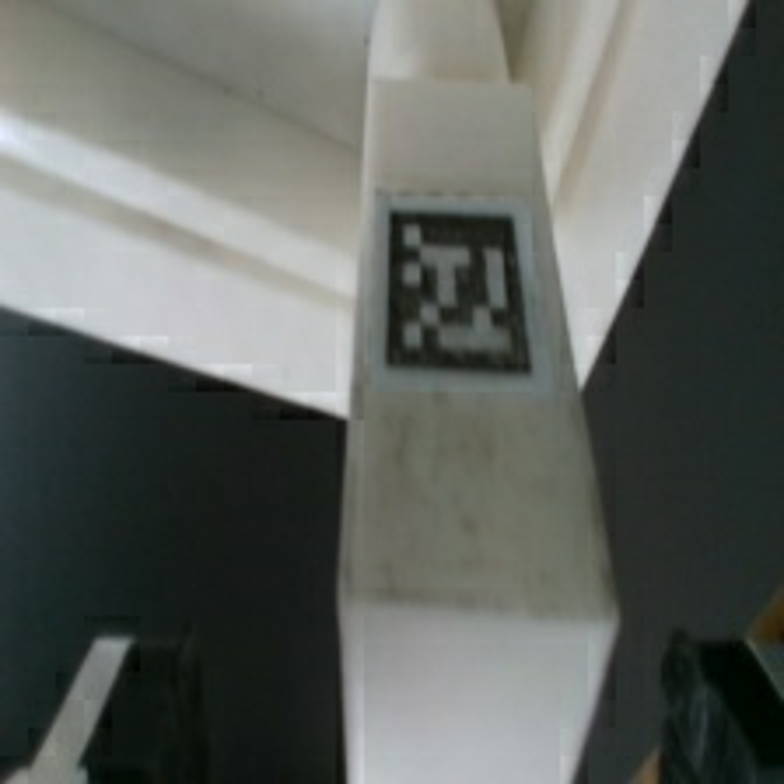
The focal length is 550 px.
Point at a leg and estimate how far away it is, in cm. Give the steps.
Position in the image: (463, 456)
Edges: (355, 391), (575, 391)
Apparent size = 575 − 355 = 220 px
Real size ≈ 3.0 cm
Distance from the camera = focal length × real size / apparent size = 550 × 3.0 / 220 = 7.5 cm
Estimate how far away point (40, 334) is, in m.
0.172
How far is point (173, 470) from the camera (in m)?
0.199
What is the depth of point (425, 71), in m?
0.109
